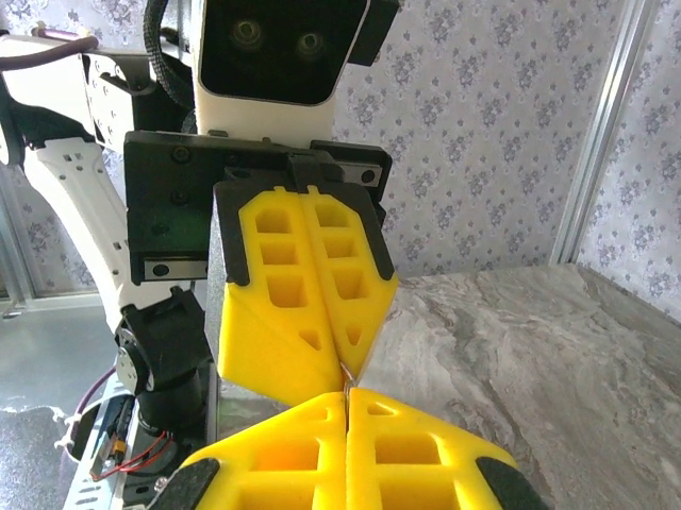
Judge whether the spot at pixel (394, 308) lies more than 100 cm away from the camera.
no
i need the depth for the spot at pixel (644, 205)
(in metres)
0.737 m
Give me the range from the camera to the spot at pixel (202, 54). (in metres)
0.122 m
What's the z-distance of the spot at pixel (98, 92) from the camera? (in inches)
9.8 in
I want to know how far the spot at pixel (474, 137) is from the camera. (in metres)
0.745 m
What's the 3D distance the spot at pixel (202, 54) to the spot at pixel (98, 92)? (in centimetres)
16.9 cm
